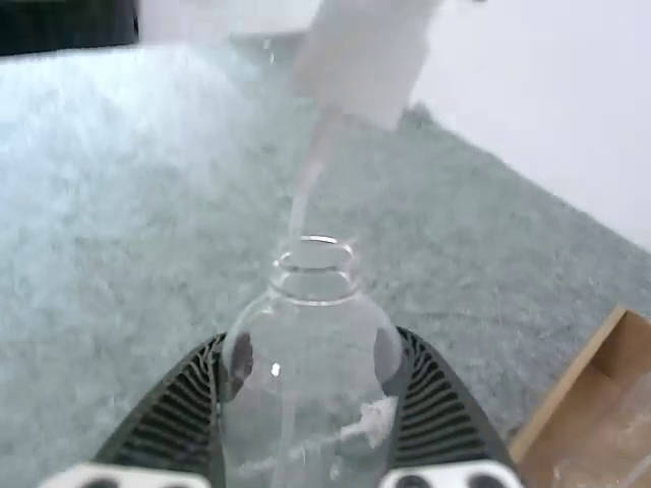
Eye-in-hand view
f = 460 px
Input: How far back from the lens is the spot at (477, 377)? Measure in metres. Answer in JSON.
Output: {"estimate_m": 0.262}
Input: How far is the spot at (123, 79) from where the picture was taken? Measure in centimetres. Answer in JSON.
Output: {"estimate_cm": 42.9}
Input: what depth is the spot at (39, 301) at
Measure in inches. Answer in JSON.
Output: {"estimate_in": 10.1}
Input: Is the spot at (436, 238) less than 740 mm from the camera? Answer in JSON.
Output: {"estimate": true}
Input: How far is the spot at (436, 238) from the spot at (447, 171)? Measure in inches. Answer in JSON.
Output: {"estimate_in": 3.6}
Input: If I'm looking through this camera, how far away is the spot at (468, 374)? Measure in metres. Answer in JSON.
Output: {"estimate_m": 0.262}
